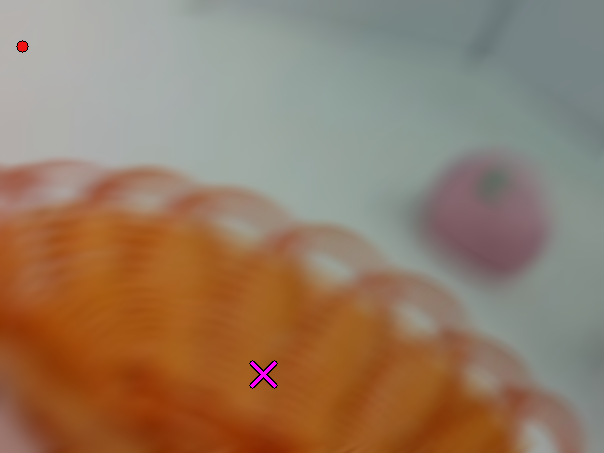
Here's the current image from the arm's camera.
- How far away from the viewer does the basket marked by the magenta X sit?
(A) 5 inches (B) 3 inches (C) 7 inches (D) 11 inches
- D
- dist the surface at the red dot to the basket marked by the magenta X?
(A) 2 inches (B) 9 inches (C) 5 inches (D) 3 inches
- B
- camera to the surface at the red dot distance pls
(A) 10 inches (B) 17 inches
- B
